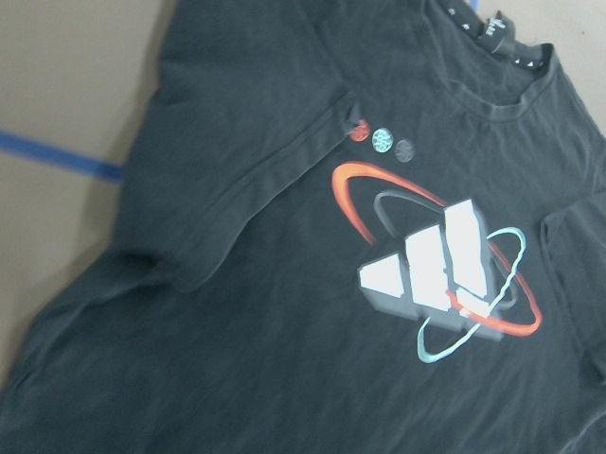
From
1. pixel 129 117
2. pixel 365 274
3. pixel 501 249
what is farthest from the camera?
pixel 501 249

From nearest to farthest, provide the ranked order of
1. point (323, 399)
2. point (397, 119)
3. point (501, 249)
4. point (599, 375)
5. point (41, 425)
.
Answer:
1. point (41, 425)
2. point (323, 399)
3. point (397, 119)
4. point (501, 249)
5. point (599, 375)

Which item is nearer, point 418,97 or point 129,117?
point 129,117

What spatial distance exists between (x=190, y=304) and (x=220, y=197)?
64 millimetres

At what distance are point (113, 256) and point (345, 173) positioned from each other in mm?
167

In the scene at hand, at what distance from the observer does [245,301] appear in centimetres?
27.0

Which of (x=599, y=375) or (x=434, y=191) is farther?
(x=599, y=375)

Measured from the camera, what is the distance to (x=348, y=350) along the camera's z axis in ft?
1.006

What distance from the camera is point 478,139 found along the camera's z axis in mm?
395

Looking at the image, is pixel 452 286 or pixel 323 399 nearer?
pixel 323 399

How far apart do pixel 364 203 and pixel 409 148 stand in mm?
67

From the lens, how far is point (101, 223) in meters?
0.235

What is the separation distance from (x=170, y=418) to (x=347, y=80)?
0.252m

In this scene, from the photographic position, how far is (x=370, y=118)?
0.333 m

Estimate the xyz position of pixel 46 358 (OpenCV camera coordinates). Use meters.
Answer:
(-0.127, 0.064, 0.217)

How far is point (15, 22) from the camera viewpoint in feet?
0.726

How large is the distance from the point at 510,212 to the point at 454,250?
8.6cm

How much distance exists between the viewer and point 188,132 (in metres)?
0.245

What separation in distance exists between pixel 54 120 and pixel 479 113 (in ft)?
1.101

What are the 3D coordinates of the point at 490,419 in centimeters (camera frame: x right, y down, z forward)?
(16.0, 16.2, 37.5)

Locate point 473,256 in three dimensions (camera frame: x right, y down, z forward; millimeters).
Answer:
(148, 24, 383)

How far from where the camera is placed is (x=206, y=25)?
26.1 centimetres

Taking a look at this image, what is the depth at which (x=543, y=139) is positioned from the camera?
44.7 centimetres
